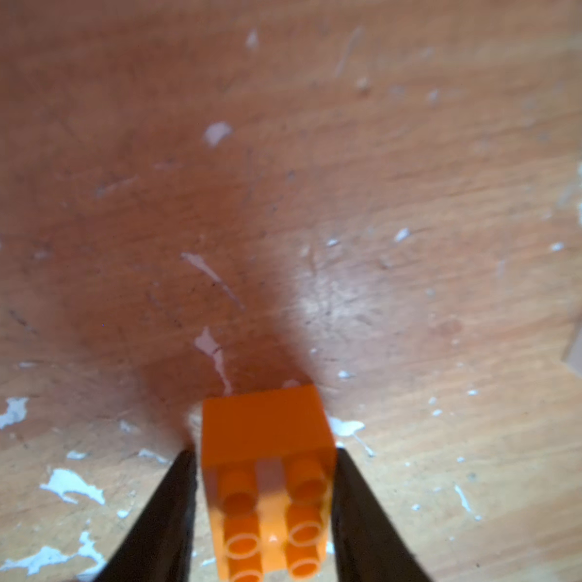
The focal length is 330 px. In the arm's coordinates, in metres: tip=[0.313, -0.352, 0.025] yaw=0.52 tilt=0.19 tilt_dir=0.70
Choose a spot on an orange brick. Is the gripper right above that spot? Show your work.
Orange brick: pixel (265, 434)
Where the gripper would land: (261, 467)
Offset right in the picture: about 0.000 m
Offset up in the picture: about 0.020 m
Picture right, in the arm's axes = (cos(yaw), sin(yaw)) = (cos(0.52), sin(0.52)) = (0.868, 0.497)
Picture up, in the arm's axes = (-sin(yaw), cos(yaw)) = (-0.497, 0.868)
Move = offset right * picture right + offset up * picture up = 0.000 * (0.868, 0.497) + 0.020 * (-0.497, 0.868) = (-0.010, 0.017) m
Target = tip + move = (0.313, -0.352) + (-0.010, 0.017) = (0.303, -0.335) m
Distance to move = sqrt((-0.010)^2 + 0.017^2) = 0.01972 m
Lined up (within 0.02 m)? 0.01972 < 0.02, so yes
